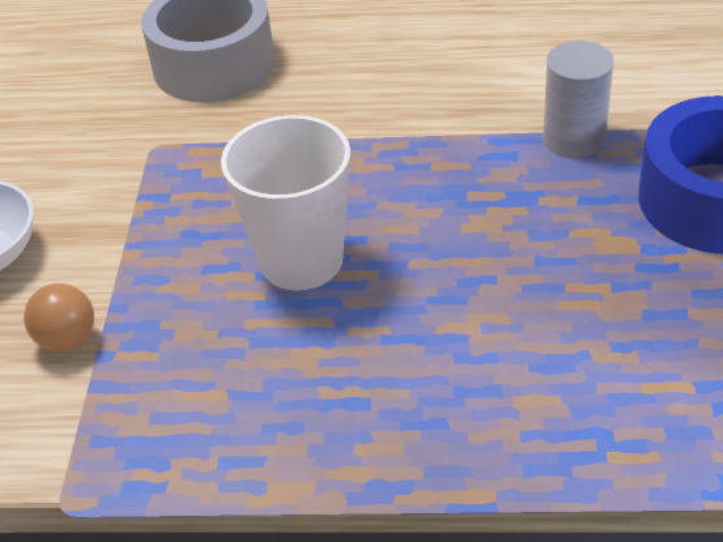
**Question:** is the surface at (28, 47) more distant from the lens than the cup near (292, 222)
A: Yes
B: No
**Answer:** A

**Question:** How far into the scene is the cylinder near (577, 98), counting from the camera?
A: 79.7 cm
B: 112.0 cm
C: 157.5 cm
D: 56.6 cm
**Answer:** A

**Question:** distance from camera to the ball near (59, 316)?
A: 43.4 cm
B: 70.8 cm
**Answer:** B

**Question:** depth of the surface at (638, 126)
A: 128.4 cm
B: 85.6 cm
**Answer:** B

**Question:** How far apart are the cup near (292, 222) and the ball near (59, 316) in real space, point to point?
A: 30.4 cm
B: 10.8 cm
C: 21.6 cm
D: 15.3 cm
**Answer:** D

